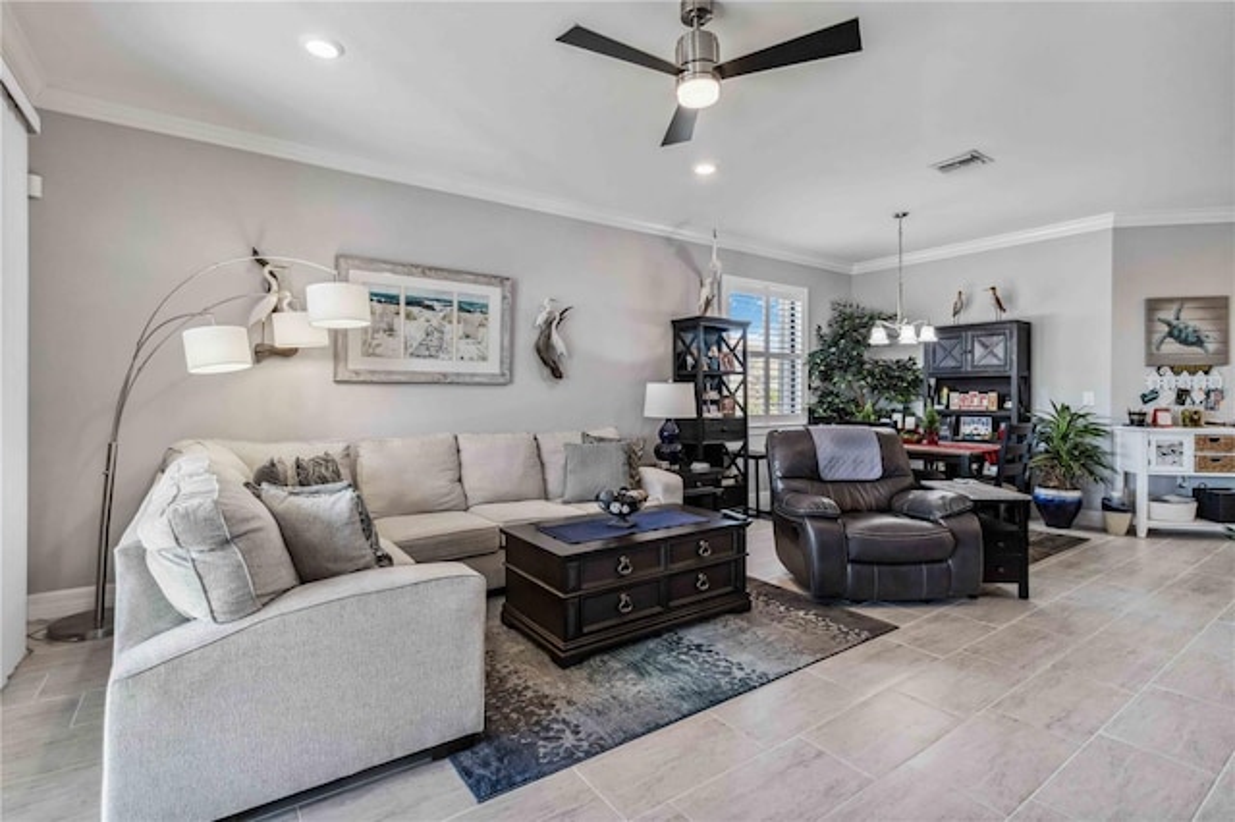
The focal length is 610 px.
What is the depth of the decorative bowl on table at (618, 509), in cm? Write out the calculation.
Endpoints: (595, 499), (646, 499)
Physical span ≈ 26.4 cm
Span in the image = 646 - 595 = 51 px
Distance = focal length × physical span / span in the image = 610 × 26.4 / 51 = 315.8 cm
